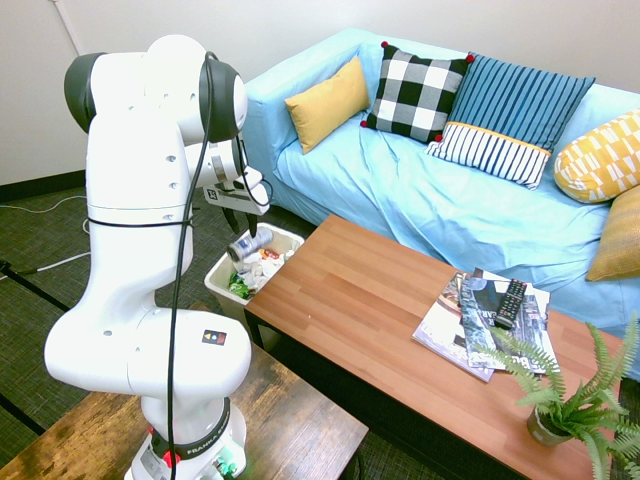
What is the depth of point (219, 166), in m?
0.88
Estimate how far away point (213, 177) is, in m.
0.89
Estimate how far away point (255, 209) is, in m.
1.04
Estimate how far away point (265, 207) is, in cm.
104.1
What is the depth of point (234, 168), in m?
0.89
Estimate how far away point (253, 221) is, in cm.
111.1
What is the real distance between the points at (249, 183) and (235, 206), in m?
0.11
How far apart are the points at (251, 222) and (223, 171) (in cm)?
24.1
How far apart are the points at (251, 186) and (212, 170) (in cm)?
13.4
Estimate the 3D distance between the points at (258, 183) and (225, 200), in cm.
12.0
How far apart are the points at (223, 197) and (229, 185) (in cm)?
8.3
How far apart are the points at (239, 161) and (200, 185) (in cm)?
10.4
